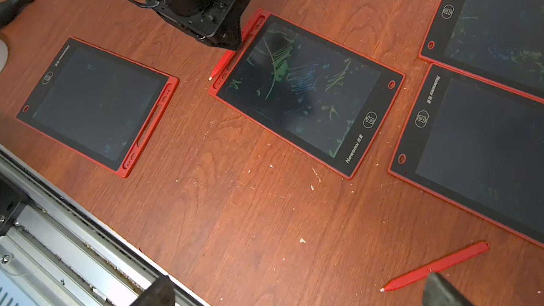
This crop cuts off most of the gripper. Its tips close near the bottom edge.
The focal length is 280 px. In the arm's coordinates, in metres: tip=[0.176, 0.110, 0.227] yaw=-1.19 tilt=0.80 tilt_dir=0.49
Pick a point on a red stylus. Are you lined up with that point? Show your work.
Red stylus: at (478, 248)
Where the gripper would land if lowered vertically: (326, 254)
Error right in the picture ≈ 0.153 m
Error up in the picture ≈ 0.009 m
Picture right, in the arm's axes = (cos(yaw), sin(yaw)) = (cos(-1.19), sin(-1.19)) = (0.372, -0.928)
Picture up, in the arm's axes = (-sin(yaw), cos(yaw)) = (0.928, 0.372)
Move = error right × picture right + error up × picture up = 0.153 × (0.372, -0.928) + 0.009 × (0.928, 0.372) = (0.065, -0.139) m
New position = tip + move = (0.176, 0.110) + (0.065, -0.139) = (0.241, -0.029) m
Length of the move = √(0.065² + (-0.139)²) = 0.153 m
Lined up (within 0.02 m)? 0.153 ≥ 0.02, so no
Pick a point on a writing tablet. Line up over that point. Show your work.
Writing tablet: at (539, 168)
Where the gripper would land if lowered vertically: (326, 254)
Error right in the picture ≈ 0.230 m
Error up in the picture ≈ 0.084 m
Picture right, in the arm's axes = (cos(yaw), sin(yaw)) = (cos(-1.19), sin(-1.19)) = (0.372, -0.928)
Picture up, in the arm's axes = (-sin(yaw), cos(yaw)) = (0.928, 0.372)
Move = error right × picture right + error up × picture up = 0.230 × (0.372, -0.928) + 0.084 × (0.928, 0.372) = (0.164, -0.182) m
New position = tip + move = (0.176, 0.110) + (0.164, -0.182) = (0.340, -0.072) m
Length of the move = √(0.164² + (-0.182)²) = 0.245 m
Lined up to begin with (within 0.02 m)? 0.245 ≥ 0.02, so no
